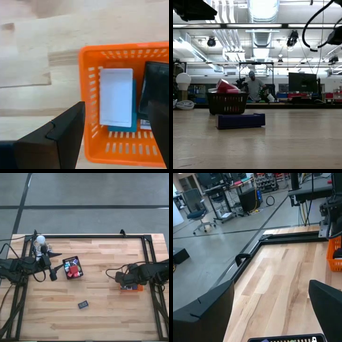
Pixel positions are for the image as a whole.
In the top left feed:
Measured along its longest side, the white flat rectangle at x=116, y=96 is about 6 cm.
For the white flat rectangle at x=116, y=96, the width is 3 cm.
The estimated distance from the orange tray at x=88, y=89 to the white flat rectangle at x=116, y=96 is 3 cm.
